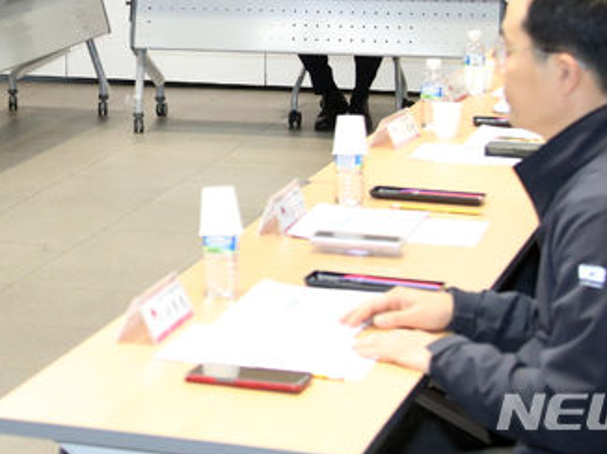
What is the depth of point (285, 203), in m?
2.820
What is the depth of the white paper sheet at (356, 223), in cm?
288.5
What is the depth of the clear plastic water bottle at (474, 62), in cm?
435.9
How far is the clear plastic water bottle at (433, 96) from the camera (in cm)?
397.9
